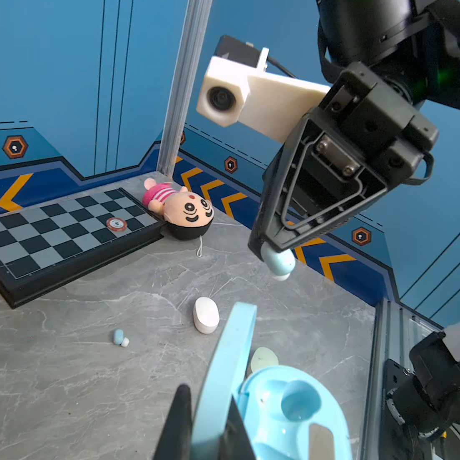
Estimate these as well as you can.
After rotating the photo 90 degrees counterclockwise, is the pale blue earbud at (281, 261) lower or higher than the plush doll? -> Higher
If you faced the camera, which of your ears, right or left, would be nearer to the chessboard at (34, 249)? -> Right
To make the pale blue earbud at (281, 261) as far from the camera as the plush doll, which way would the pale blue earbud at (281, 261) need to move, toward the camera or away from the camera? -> Away from the camera
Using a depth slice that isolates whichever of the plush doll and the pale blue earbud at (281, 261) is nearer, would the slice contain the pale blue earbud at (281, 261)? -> Yes
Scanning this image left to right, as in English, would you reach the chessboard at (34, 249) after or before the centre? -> Before
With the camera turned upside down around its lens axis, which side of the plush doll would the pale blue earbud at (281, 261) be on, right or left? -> Left
